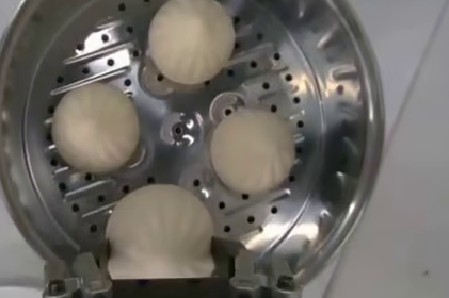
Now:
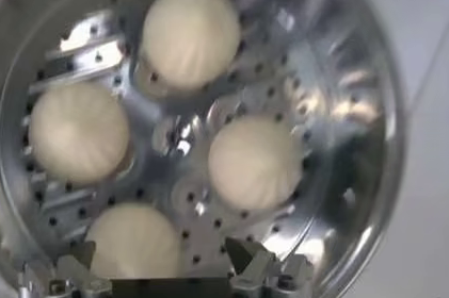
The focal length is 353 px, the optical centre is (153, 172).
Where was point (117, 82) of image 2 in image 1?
[127, 83]
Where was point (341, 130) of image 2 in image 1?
[332, 118]
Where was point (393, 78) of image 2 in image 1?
[371, 69]
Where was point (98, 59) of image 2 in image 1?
[110, 63]
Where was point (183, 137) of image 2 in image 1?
[188, 130]
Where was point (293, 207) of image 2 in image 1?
[289, 188]
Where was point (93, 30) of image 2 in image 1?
[104, 38]
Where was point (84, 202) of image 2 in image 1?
[103, 190]
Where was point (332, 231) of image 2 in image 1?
[325, 209]
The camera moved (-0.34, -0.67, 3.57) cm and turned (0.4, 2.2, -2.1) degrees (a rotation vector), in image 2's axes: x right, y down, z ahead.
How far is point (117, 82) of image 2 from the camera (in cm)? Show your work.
Match in image 1: (127, 83)
Lens distortion: small
With the camera's turn undone = (127, 83) rotated by (-0.4, -2.2, 2.1) degrees = (117, 84)
Parallax in y = 84 − 82 = 2 px, too small to triangulate
Depth by eye ≈ 28.5 cm
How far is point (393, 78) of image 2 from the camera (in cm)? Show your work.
Match in image 1: (371, 69)
Lens distortion: small
With the camera's turn undone = (371, 69) rotated by (-0.4, -2.2, 2.1) degrees = (356, 82)
Parallax in x = 356 − 393 = -37 px
Pixels from centre = 356 − 153 = 203 px
Depth = (focal length × move right − pixels from centre × move ahead) / parallax = (353 × (-0.34) − 203 × 3.57) / (-37) = (-120.02 − 724.71) / (-37) = -844.73 / (-37) = 22.8 cm
